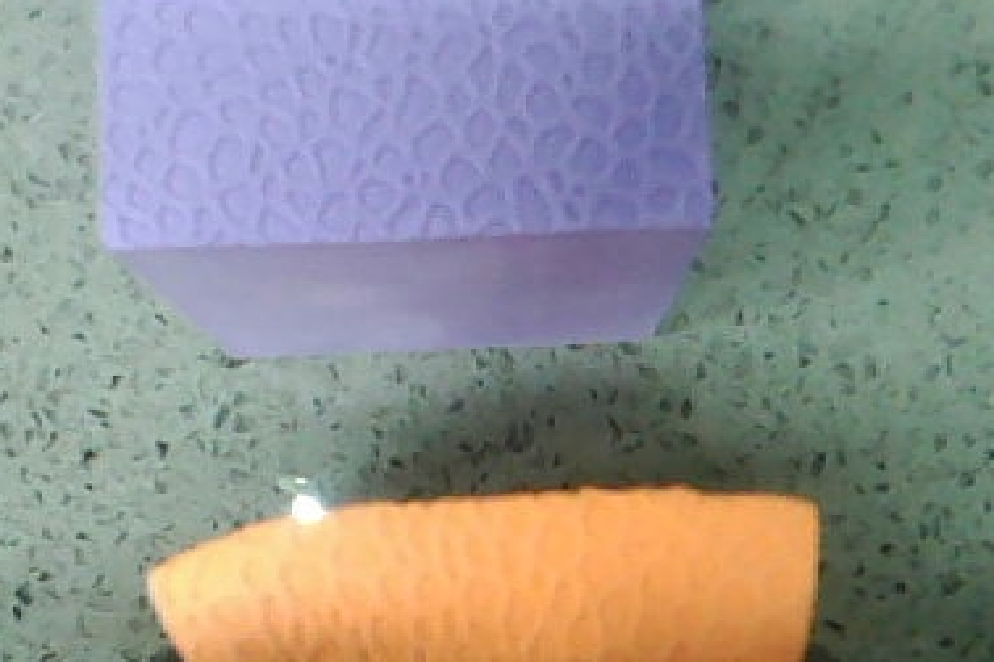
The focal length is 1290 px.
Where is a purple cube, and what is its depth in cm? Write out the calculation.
Position in the image: (406, 88)
Endpoints: (103, 109), (706, 109)
Size in the image = 706 - 103 = 603 px
Physical size ~ 5.9 cm
Distance = focal length * physical size / size in the image = 1290 * 5.9 / 603 = 12.6 cm
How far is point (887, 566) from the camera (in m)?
0.178
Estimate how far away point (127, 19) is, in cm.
12.9
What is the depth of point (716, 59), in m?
0.188
